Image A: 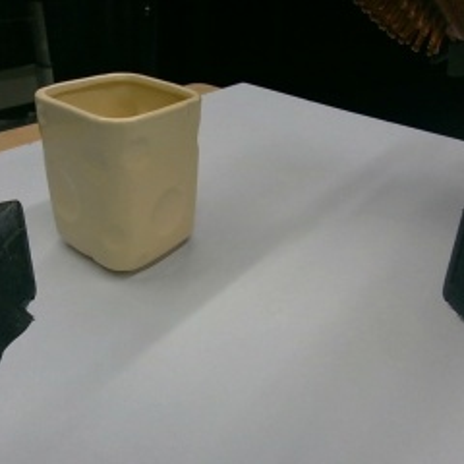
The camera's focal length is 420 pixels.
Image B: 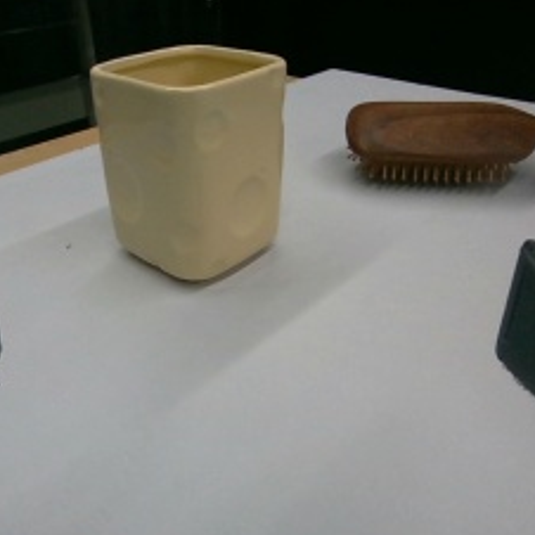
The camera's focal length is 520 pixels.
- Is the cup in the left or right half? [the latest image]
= left
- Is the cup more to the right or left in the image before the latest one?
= left
